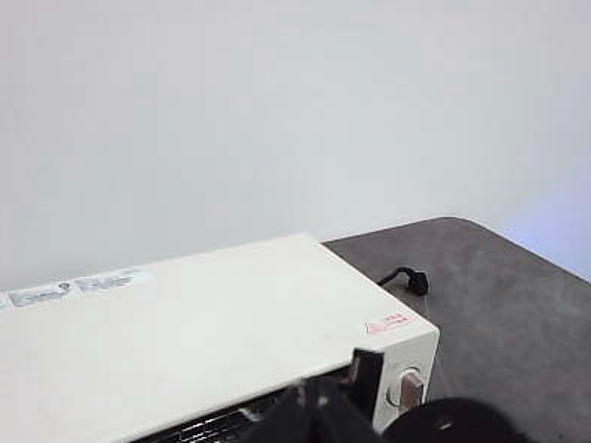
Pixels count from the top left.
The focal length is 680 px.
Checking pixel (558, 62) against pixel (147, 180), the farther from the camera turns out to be pixel (558, 62).
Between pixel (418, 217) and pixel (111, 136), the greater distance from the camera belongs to pixel (418, 217).
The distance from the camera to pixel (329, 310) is 57 centimetres.
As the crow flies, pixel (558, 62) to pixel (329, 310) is 94 centimetres.
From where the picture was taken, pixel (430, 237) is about 120 centimetres away.
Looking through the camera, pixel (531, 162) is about 138 centimetres away.
